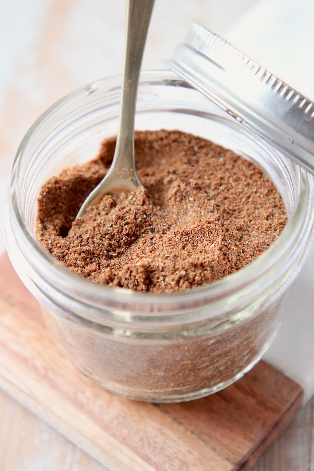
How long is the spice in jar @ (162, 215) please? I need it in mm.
58

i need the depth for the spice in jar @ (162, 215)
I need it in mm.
186

